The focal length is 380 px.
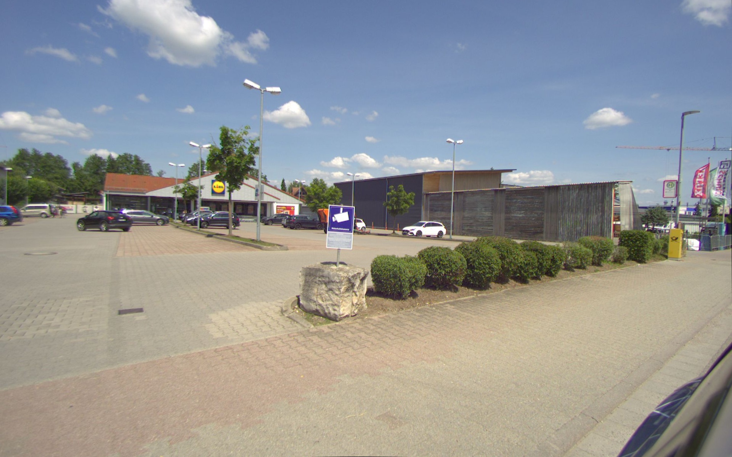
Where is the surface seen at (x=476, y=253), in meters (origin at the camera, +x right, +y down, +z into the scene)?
(2.21, 0.55, 7.26)

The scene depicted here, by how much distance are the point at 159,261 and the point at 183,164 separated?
34802 mm

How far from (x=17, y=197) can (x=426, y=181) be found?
2233 inches

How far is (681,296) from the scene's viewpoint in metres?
7.95

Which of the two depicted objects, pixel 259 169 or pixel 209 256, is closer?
pixel 209 256

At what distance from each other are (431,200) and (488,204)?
875cm

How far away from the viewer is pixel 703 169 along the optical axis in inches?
1454

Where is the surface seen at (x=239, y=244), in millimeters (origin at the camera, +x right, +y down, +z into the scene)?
(-5151, 829, 16103)

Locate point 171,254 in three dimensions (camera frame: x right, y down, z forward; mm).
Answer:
(-5797, 903, 11579)

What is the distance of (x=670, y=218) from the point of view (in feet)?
197

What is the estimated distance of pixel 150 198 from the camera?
180ft

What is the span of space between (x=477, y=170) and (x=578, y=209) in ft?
64.2

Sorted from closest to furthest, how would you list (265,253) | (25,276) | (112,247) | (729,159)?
(25,276) < (265,253) < (112,247) < (729,159)

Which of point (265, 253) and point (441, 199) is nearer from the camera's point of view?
point (265, 253)

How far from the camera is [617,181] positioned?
29.7 m

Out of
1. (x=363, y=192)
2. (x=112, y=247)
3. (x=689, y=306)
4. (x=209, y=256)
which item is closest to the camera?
(x=689, y=306)

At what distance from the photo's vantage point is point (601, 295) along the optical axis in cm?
752

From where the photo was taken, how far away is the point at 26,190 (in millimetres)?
53951

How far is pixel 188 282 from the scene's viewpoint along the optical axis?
7553 mm

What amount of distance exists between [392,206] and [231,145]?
57.9 feet

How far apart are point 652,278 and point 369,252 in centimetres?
861

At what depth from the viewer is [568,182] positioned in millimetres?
32745

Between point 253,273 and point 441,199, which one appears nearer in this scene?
point 253,273
